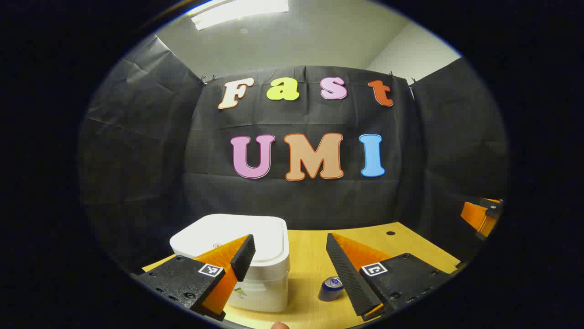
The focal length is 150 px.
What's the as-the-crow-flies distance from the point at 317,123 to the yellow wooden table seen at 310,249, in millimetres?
roughly 763 millimetres
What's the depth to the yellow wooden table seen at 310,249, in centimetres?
roughly 53.3 centimetres
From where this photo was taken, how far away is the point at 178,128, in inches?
roughly 28.6 inches
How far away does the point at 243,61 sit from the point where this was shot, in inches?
roughly 63.1 inches
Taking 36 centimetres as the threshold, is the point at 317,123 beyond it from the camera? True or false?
true
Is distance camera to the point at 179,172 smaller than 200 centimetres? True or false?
true
